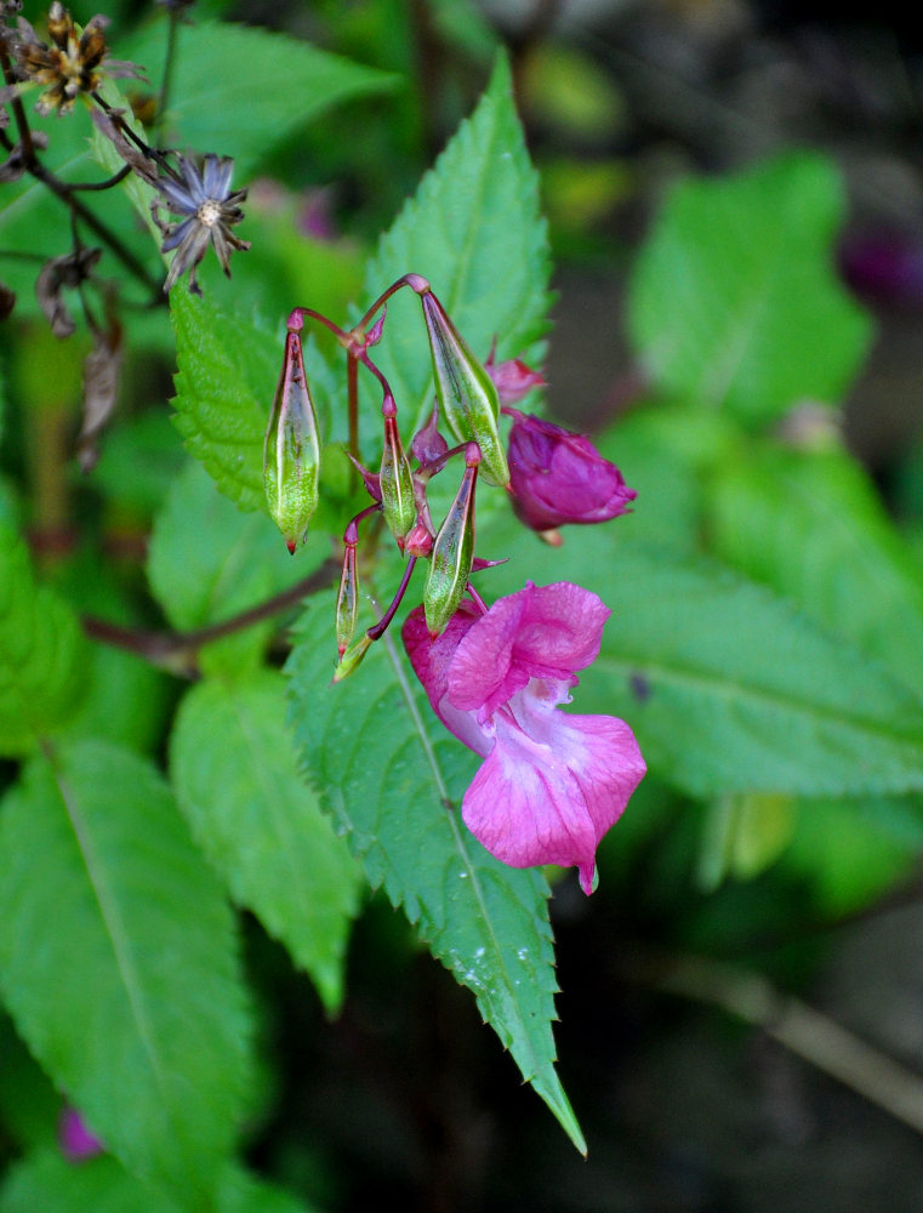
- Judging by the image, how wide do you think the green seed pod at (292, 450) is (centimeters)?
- Somewhere near 0.6 centimeters.
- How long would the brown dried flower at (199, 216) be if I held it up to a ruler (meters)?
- 0.016 meters end to end.
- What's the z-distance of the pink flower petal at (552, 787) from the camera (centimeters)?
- The pink flower petal at (552, 787) sits about 17.4 centimeters away.
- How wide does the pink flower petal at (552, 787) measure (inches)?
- It's about 0.8 inches across.
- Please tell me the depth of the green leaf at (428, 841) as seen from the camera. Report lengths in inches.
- 7.2 inches.
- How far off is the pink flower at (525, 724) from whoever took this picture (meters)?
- It's about 0.183 meters away.
